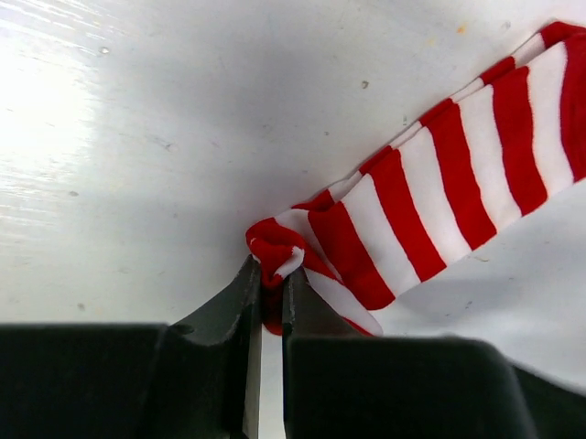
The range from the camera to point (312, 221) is 15.2 cm.
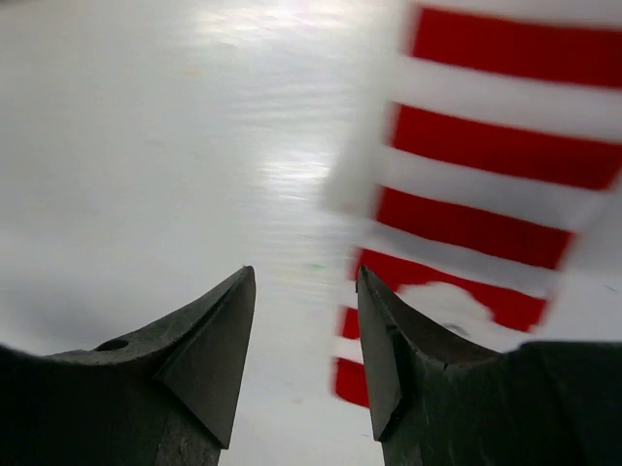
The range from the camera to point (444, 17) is 13.2 cm.
